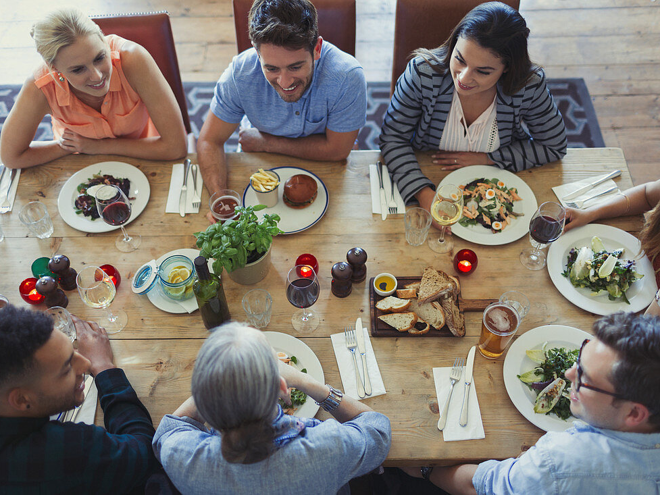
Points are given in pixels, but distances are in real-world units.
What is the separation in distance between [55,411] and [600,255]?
169 cm

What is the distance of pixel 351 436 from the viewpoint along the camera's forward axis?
128 centimetres

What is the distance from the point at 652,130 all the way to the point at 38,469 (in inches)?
151

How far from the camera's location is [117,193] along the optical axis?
5.97ft

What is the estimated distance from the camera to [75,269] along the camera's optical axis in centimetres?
172

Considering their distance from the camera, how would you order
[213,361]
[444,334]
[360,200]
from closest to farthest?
[213,361] < [444,334] < [360,200]

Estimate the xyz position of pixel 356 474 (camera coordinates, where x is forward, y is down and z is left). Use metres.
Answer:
(1.31, 0.58, -0.07)

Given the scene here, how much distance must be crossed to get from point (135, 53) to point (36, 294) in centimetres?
100

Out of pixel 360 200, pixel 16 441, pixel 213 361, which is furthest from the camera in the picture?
pixel 360 200

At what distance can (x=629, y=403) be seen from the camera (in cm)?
120

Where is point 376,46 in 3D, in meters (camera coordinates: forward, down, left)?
(3.98, -1.55, -0.36)

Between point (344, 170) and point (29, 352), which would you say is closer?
point (29, 352)

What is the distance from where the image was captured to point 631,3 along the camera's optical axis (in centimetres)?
419

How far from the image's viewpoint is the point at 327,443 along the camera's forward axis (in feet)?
4.06

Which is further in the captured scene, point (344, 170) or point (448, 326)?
point (344, 170)

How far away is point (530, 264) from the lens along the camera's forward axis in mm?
1763

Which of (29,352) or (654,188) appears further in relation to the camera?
(654,188)

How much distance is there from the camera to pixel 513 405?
1.48 metres

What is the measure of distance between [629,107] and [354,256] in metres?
2.91

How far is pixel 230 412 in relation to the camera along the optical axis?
1072 millimetres

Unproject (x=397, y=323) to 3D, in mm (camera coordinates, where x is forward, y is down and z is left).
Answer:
(1620, 239, -212)

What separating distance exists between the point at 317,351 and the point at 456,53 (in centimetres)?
117

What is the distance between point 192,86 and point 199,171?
1976 millimetres
